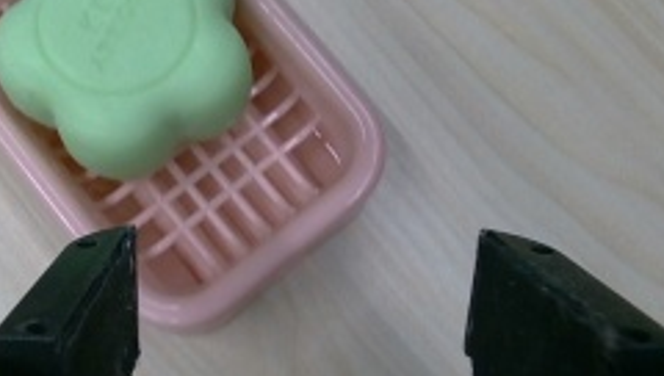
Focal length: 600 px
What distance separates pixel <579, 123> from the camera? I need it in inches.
8.3
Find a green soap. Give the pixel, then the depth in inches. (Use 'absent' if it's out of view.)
<120, 45>, 5.6 inches
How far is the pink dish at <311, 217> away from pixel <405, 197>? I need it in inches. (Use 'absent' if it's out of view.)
1.8
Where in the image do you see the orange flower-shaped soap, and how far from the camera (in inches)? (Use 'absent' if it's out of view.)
absent
